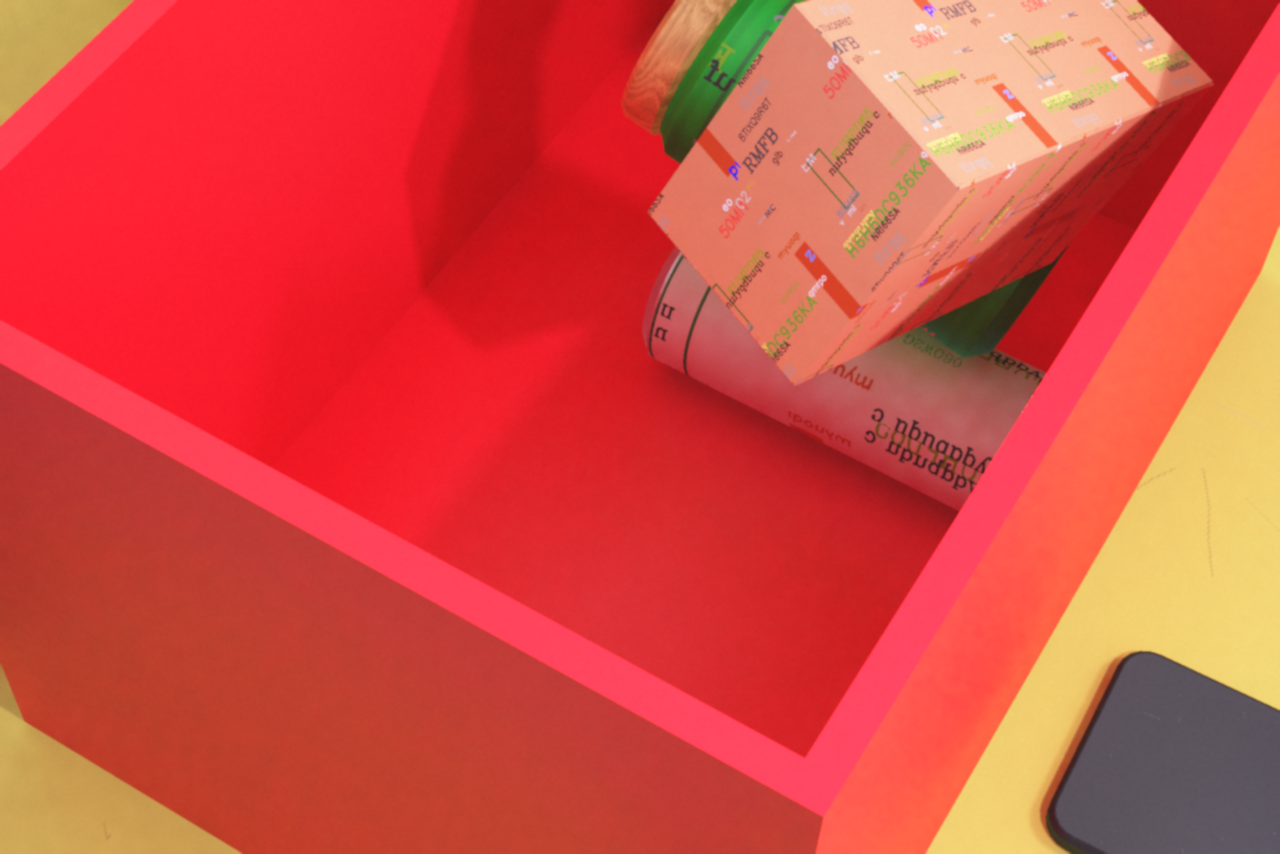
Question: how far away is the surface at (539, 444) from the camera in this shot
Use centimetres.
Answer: 76.9cm

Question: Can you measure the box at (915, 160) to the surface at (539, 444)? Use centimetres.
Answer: 26.1cm

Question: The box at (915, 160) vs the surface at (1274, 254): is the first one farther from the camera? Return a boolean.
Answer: false

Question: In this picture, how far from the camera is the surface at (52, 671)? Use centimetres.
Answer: 65.5cm

